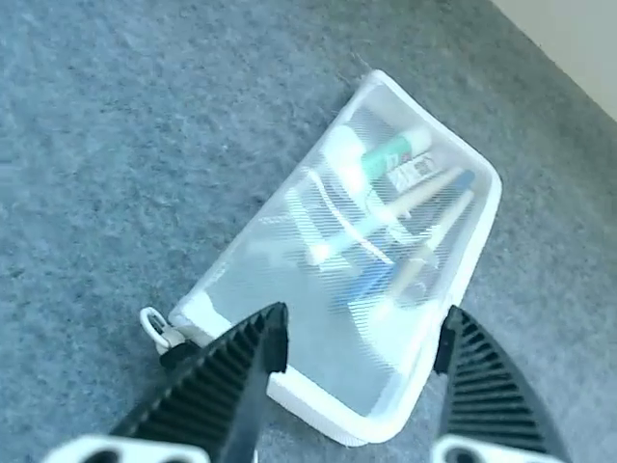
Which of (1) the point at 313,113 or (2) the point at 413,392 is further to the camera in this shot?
(1) the point at 313,113

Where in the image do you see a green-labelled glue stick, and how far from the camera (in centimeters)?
[387,155], 29.2 centimeters

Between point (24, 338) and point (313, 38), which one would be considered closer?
point (24, 338)

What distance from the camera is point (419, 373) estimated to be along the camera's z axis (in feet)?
0.747

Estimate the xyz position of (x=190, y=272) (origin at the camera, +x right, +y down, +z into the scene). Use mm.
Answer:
(-66, 21, 222)

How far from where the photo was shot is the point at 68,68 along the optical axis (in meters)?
0.244

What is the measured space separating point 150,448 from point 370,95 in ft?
0.885

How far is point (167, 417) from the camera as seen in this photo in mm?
81

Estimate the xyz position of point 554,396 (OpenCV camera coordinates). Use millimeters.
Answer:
(142, 100, 264)

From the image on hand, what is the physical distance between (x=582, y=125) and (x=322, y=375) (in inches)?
12.60

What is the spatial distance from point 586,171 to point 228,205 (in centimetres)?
29.4

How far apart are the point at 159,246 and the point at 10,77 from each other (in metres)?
0.123

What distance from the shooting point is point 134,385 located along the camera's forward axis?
19.5 cm

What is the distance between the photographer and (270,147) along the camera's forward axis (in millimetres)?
267

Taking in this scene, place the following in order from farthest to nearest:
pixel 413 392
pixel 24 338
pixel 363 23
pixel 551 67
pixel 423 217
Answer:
pixel 551 67 > pixel 363 23 > pixel 423 217 > pixel 413 392 > pixel 24 338

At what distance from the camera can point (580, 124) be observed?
37.7cm

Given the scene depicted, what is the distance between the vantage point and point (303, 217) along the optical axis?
255 millimetres

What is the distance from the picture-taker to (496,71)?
1.204 ft
